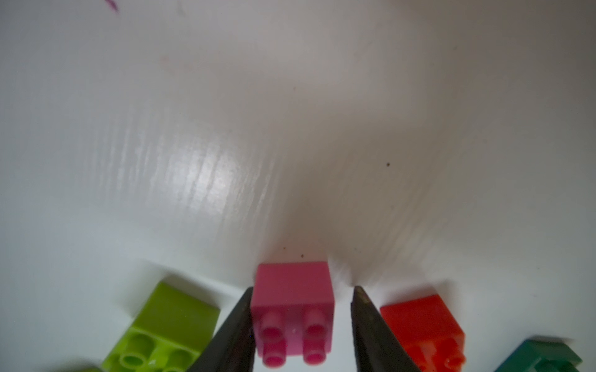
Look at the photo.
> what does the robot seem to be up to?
it looks like it's picking up or placing a toy brick.
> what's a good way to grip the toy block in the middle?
squeeze it gently by its flat sides
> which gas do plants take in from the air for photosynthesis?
carbon dioxide
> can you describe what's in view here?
a few colourful toy building bricks sit on a pale, smooth surface, with a pink one in the middle. there's a lime green one to the left, and a red one and a dark green one to the right. two dark gripper fingers reach in from the bottom edge.
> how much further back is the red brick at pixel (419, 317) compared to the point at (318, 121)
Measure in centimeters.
2.8
